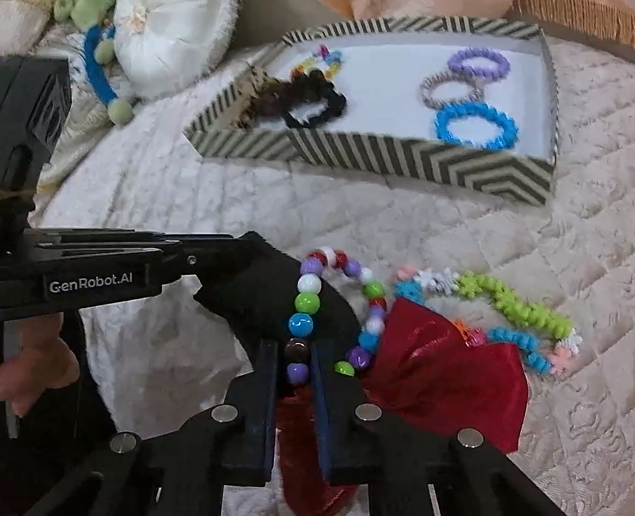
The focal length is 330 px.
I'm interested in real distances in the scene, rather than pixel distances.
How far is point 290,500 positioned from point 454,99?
0.948 feet

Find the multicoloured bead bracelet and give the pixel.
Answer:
[306,309]

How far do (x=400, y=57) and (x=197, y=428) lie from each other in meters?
0.366

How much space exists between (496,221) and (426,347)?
0.095m

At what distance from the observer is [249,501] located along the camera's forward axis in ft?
0.418

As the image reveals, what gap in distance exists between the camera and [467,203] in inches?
7.19

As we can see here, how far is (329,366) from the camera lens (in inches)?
4.00

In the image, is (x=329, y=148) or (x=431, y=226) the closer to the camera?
(x=431, y=226)

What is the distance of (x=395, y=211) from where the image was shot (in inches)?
7.81

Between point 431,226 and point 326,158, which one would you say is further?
point 326,158

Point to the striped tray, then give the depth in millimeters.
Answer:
(391,154), 195 millimeters

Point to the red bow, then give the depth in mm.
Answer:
(445, 373), 113 mm

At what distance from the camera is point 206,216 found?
0.264 meters

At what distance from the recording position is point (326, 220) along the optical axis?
0.214 metres

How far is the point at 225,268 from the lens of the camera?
0.533 feet

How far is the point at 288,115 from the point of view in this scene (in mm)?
271

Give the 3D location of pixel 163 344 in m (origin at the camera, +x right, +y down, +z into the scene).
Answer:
(-0.104, 0.059, 0.201)

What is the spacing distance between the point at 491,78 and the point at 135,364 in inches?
14.64

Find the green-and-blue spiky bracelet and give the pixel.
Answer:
[514, 309]

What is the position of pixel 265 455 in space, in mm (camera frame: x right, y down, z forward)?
(-11, 46, 66)

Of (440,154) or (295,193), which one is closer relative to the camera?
(440,154)
